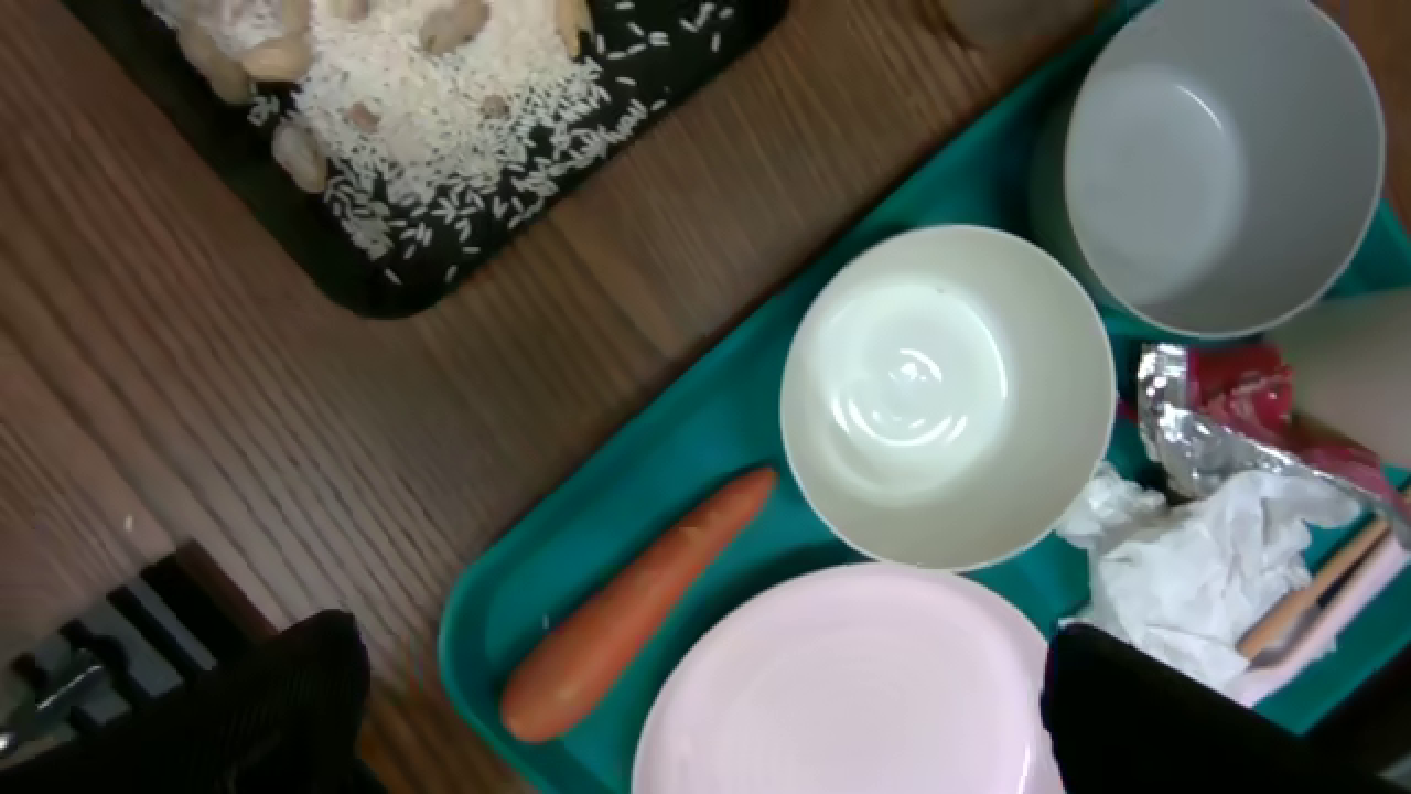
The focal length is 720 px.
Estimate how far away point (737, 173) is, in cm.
27.3
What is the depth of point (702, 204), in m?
0.273
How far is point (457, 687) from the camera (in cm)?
26.4
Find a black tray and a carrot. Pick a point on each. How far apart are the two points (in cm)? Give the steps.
Black tray: at (389, 287), depth ≈ 25.9 cm
Carrot: at (569, 669), depth ≈ 25.8 cm
Difference across the image ≈ 15.3 cm
Depth difference = 25.9 - 25.8 = 0.1 cm
Straight-line distance = sqrt(difference across the image^2 + depth difference^2) = sqrt(15.3^2 + 0.1^2) = 15.3 cm
